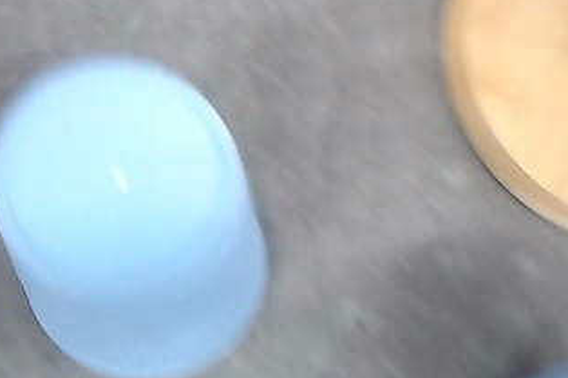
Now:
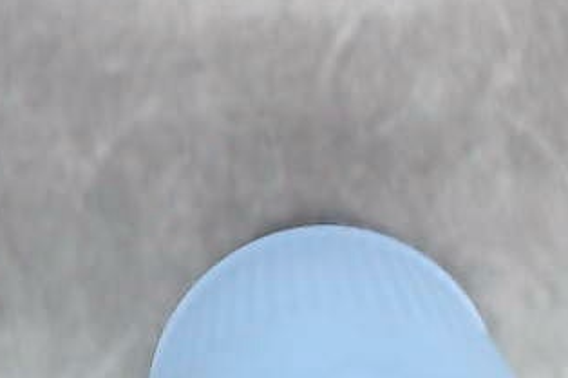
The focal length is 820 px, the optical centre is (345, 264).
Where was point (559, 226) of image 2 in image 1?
[295, 130]
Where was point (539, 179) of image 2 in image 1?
[276, 102]
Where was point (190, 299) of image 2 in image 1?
hidden
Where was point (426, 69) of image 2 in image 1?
[190, 41]
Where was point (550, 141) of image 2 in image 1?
[280, 78]
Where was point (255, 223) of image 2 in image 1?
hidden
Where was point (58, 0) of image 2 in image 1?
out of view
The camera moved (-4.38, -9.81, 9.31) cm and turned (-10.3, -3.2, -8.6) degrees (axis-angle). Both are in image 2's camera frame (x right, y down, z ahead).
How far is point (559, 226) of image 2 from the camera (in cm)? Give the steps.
In image 1: (295, 130)
Lens distortion: small
Corrected for the turn = (295, 130) rotated by (10.3, 3.2, 8.6) degrees = (372, -30)
Parallax in y = -30 - 226 = -256 px
Pixels from centre = -30 - 264 = -294 px
Depth = (focal length * move down - pixels from centre * move ahead) / parallax = (820 * (-9.81) - (-294) * 9.31) / (-256) = (-8044.2 - (-2737.14)) / (-256) = -5307.06 / (-256) = 20.7 cm
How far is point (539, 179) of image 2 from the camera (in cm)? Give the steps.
In image 1: (276, 102)
Lens distortion: small
Corrected for the turn = (276, 102) rotated by (10.3, 3.2, 8.6) degrees = (357, -63)
Parallax in y = -63 - 179 = -242 px
Pixels from centre = -63 - 264 = -327 px
Depth = (focal length * move down - pixels from centre * move ahead) / parallax = (820 * (-9.81) - (-327) * 9.31) / (-242) = (-8044.2 - (-3044.37)) / (-242) = -4999.83 / (-242) = 20.7 cm
